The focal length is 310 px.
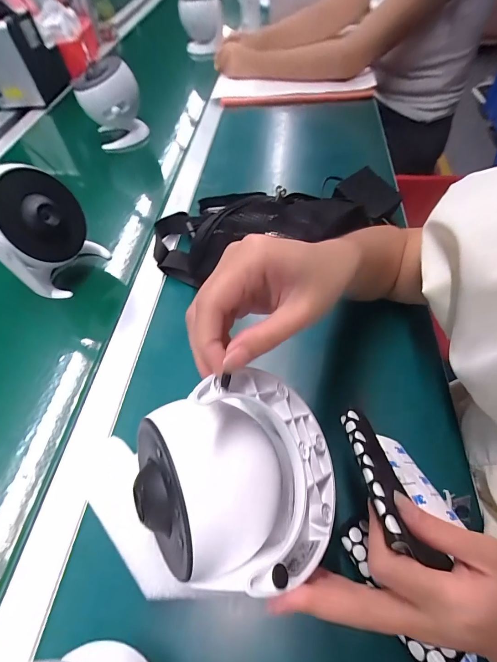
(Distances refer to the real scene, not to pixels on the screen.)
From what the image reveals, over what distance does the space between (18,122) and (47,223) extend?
71.5cm

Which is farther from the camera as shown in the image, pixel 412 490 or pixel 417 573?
pixel 412 490

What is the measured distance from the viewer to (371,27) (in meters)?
0.903

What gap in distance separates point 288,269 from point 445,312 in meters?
0.183

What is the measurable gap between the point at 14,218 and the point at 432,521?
1.646 feet

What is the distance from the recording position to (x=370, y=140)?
38.59 inches

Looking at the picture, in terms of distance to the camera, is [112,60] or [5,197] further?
[112,60]

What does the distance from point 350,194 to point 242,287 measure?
352 millimetres

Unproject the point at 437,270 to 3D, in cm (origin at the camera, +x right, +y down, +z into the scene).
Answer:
(15.6, -4.5, 26.3)

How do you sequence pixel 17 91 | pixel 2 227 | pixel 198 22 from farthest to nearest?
pixel 198 22, pixel 17 91, pixel 2 227

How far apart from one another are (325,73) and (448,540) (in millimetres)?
1145

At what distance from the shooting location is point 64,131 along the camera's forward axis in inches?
36.46

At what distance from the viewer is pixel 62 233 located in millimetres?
430

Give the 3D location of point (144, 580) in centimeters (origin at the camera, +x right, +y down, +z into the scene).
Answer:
(-7.4, 18.0, 20.4)

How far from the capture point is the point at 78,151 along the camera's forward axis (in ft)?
3.216

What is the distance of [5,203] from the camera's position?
39.2 cm

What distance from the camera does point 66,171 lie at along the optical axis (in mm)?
1025

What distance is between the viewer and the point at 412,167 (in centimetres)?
109.6

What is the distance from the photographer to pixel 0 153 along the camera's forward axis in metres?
0.928

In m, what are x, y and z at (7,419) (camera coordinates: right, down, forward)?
(-0.673, 0.262, 0.873)

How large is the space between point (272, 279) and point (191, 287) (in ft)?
0.958

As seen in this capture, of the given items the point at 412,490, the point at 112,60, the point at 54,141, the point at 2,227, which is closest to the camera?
the point at 412,490

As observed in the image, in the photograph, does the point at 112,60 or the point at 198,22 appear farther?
the point at 198,22
